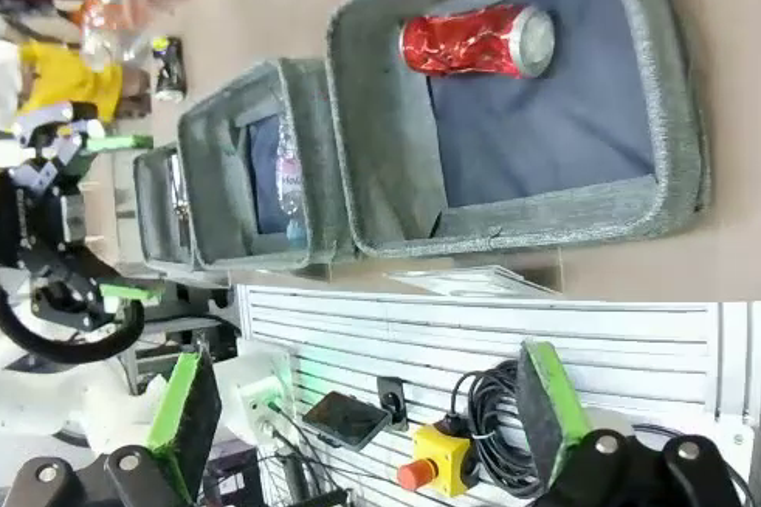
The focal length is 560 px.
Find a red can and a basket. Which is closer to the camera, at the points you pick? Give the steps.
Red can: at (476, 37), depth ≈ 40.2 cm
Basket: at (374, 163), depth ≈ 51.2 cm
Depths: 40.2 < 51.2
Closer: red can
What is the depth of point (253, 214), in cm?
79.5
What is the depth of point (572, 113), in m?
0.388
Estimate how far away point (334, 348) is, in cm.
93.6
